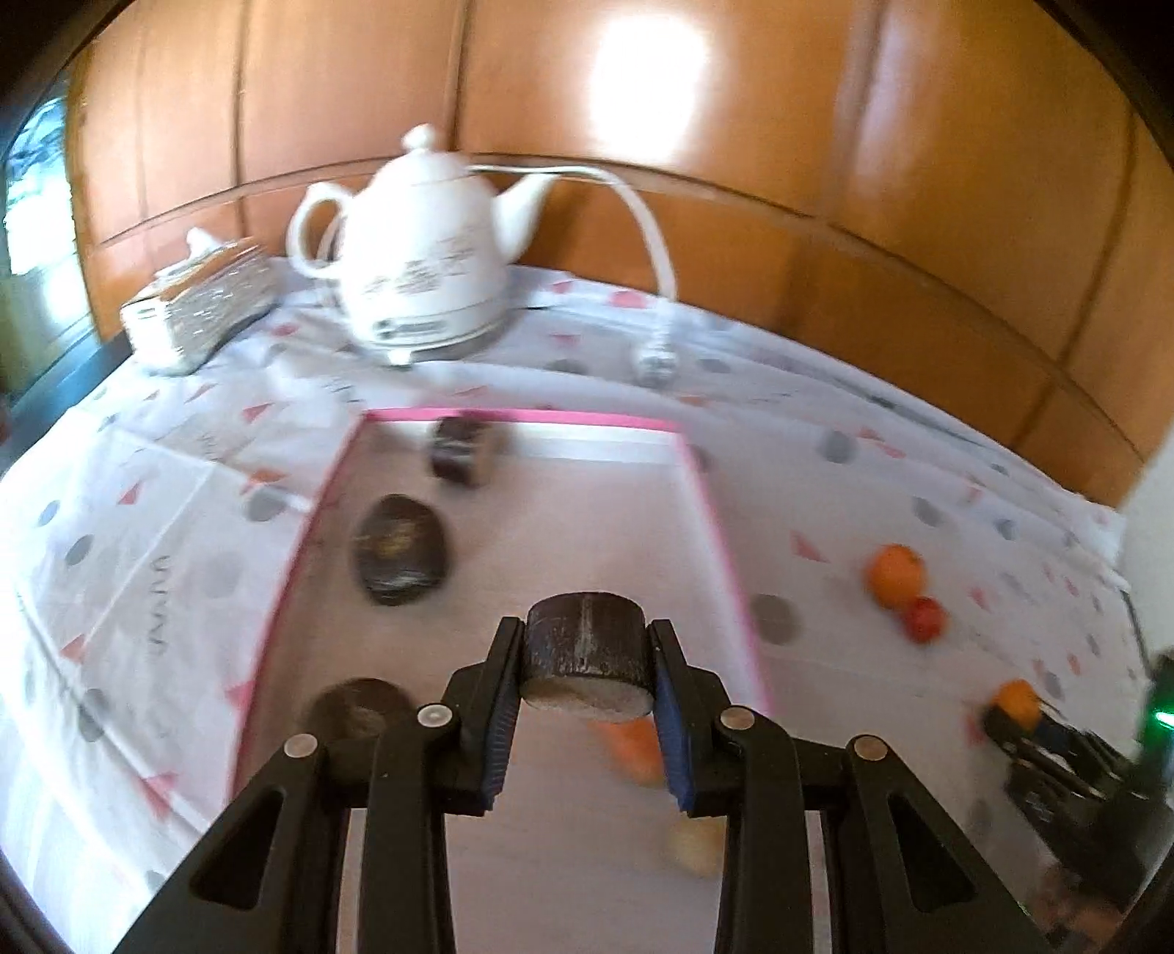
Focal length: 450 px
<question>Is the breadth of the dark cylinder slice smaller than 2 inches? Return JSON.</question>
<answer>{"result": true}</answer>
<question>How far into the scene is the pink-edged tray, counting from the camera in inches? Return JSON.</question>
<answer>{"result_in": 7.8}</answer>
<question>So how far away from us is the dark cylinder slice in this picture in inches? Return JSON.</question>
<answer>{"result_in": 3.8}</answer>
